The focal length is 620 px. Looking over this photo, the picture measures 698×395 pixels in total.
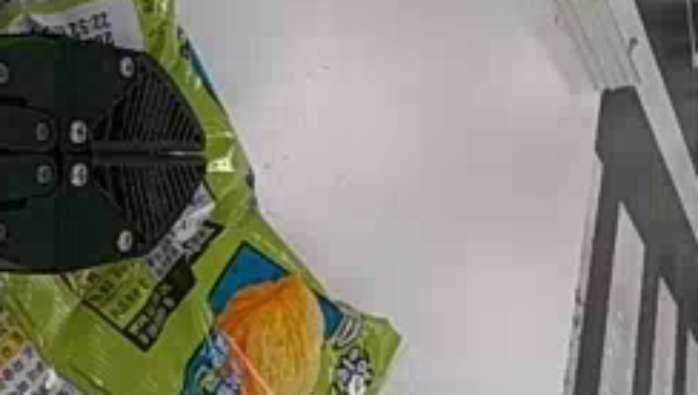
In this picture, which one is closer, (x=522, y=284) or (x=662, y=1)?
(x=522, y=284)

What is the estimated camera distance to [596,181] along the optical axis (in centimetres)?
293.8

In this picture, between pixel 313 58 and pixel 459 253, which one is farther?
pixel 459 253

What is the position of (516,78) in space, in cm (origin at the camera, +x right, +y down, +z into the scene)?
(13.6, -9.7, 49.1)

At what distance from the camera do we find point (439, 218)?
0.389 metres

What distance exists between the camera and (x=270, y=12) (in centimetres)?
28.5

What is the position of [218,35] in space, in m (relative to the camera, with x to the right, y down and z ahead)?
(-0.054, -0.068, 0.261)

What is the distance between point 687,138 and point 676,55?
0.699m

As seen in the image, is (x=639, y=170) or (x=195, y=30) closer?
(x=195, y=30)

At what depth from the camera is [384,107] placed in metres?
0.350

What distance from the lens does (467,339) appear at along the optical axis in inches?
16.11

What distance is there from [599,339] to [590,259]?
1.277 feet

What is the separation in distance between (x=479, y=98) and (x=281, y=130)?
0.199 m

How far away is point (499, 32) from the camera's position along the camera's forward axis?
0.469 metres

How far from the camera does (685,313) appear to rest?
448.9cm

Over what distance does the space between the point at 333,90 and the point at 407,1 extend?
0.318 ft

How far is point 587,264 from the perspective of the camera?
282.6 centimetres

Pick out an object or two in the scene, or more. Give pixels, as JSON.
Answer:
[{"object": "crumpled bag", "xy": [264, 367]}]
